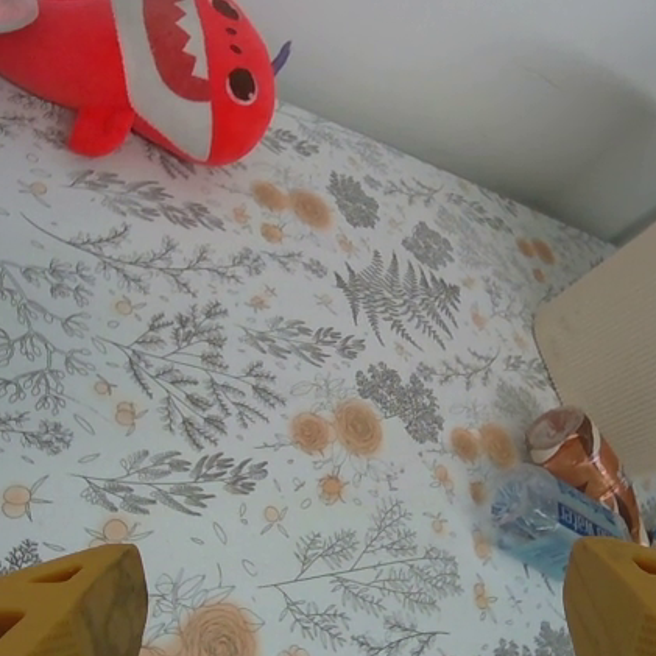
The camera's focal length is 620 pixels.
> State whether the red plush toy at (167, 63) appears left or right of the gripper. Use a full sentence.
Relative to the end effector, the red plush toy at (167, 63) falls on the left.
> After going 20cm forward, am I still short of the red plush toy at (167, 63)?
Yes
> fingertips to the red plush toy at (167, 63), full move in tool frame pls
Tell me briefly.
Move 11.4cm left, 6.7cm up and 34.3cm forward.
